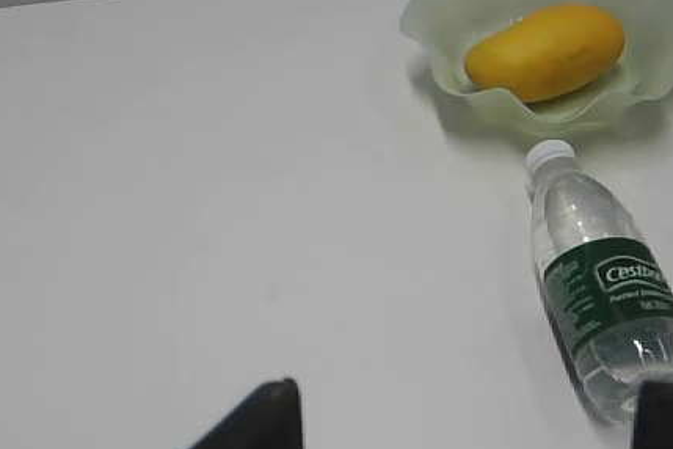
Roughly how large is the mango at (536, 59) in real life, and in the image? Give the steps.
Real size ≈ 11.2 cm
Endpoints: (481, 88), (617, 19)
Apparent size = √((617 - 481)² + (88 - 19)²) = 153 px
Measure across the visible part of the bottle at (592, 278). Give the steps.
Real size ≈ 6.0 cm
Endpoints: (546, 299), (651, 252)
Apparent size = √((651 - 546)² + (299 - 252)²) = 115 px
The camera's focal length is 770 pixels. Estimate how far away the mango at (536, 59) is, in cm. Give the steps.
Distance from the camera = focal length · real size / apparent size = 770 · 11.2 / 153 = 56.4 cm
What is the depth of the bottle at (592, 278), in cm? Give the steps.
Distance from the camera = focal length · real size / apparent size = 770 · 6.0 / 115 = 40.2 cm
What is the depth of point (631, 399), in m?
0.37
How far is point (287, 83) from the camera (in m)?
0.58
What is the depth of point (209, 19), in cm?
63.7
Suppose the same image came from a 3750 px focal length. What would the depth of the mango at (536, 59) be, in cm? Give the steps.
Distance from the camera = focal length · real size / apparent size = 3750 · 11.2 / 153 = 274.5 cm
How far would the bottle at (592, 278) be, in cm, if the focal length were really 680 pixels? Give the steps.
Distance from the camera = focal length · real size / apparent size = 680 · 6.0 / 115 = 35.5 cm
